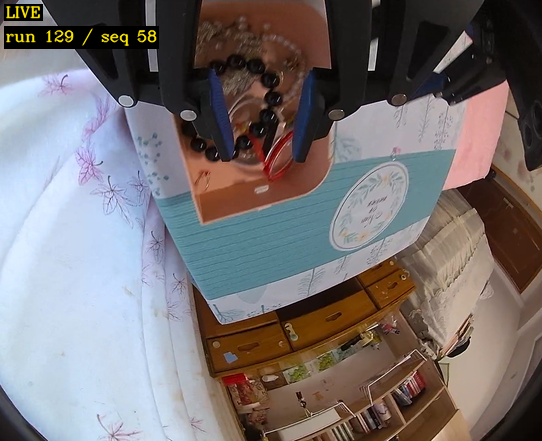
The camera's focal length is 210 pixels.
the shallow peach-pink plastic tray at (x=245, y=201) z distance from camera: 206 mm
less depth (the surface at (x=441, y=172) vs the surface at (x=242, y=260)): the surface at (x=242, y=260)
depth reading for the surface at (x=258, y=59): 127 mm
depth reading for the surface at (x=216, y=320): 867 mm
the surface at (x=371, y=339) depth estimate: 1171 mm
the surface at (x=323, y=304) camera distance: 976 mm
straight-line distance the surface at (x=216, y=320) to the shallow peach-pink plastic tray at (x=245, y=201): 843 mm
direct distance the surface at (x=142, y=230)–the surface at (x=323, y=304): 893 mm
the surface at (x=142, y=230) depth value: 363 mm
